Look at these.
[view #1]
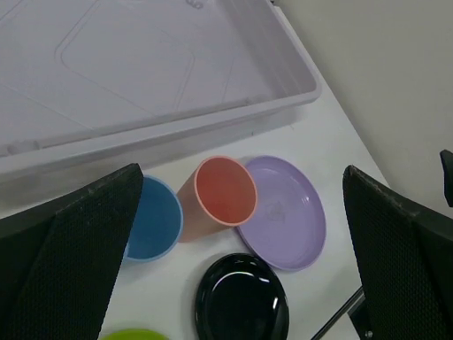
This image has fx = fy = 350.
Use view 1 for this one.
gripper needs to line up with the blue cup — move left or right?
left
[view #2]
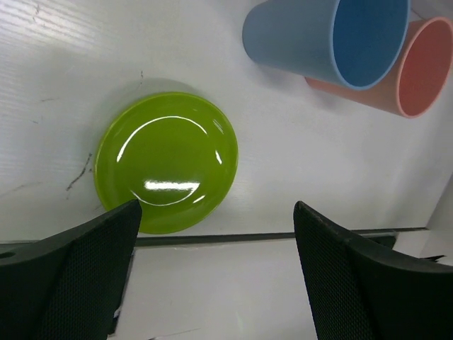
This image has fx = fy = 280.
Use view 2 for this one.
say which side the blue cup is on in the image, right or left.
right
